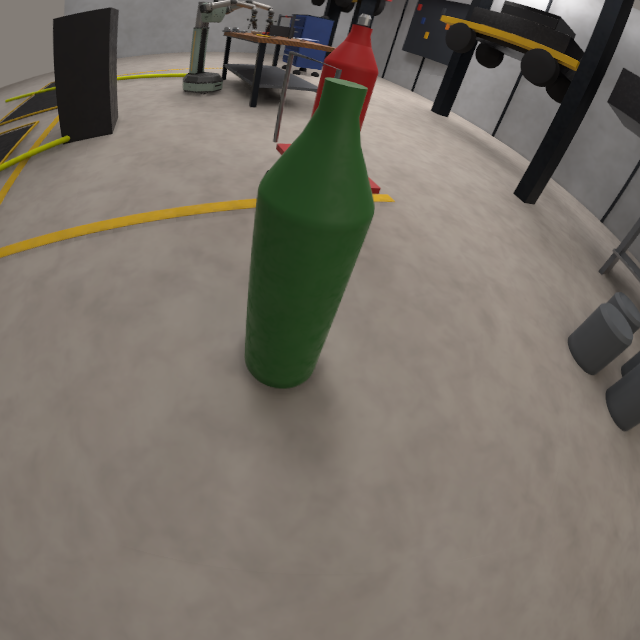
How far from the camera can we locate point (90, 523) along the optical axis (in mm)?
633

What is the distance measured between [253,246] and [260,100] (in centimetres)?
377.1

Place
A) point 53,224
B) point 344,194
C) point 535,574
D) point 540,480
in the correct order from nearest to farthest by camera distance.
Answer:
1. point 344,194
2. point 535,574
3. point 540,480
4. point 53,224

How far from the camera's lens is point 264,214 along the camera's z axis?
61.9cm

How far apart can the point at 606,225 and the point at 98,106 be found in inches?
310.28

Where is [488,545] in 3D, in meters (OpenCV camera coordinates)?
(0.582, 0.779, 0.821)

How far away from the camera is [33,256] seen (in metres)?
1.162

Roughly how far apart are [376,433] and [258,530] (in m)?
0.500

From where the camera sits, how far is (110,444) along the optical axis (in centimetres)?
80.3

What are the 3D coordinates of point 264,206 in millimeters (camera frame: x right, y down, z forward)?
(-110, -225, 608)

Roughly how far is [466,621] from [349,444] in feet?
2.502

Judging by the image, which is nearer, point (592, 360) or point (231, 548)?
point (231, 548)

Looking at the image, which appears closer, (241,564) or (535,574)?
(241,564)

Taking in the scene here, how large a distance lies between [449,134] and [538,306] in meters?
4.065

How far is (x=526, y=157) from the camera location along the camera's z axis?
5.561 m

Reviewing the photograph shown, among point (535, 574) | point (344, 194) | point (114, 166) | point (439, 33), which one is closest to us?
point (344, 194)

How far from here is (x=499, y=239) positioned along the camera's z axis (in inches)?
87.73

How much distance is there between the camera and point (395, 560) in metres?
0.768

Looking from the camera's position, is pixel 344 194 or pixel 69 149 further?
pixel 69 149

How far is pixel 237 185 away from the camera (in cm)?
185.4

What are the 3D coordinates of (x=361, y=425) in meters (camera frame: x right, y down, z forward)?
(0.140, 0.356, 1.048)

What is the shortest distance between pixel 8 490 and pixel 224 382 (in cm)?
87.6

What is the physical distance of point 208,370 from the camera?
3.455 feet
